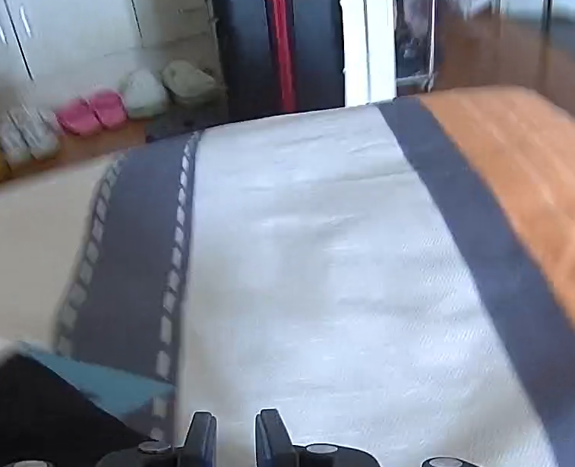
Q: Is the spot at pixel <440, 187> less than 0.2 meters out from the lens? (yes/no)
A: no
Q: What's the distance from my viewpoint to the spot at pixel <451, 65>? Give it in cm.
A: That's 171.3 centimeters.
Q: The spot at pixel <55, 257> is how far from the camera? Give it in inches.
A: It's about 11.8 inches away.
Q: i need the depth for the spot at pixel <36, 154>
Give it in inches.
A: That's 55.3 inches.
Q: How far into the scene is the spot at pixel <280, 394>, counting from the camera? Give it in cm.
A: Roughly 21.1 centimeters from the viewpoint.
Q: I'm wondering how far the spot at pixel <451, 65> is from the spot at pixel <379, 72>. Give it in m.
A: About 0.690 meters.
